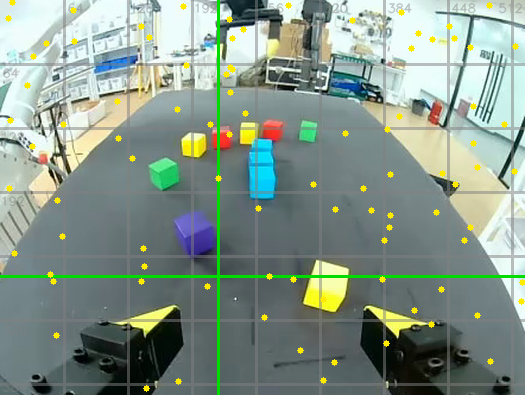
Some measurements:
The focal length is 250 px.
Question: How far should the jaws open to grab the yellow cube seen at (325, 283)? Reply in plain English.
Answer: Side to side, the width of the yellow cube seen at (325, 283) is about 3.2 centimeters.

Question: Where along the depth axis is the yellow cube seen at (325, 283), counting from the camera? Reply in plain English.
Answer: The distance between the camera and the yellow cube seen at (325, 283) comes out to 19.5 centimeters.

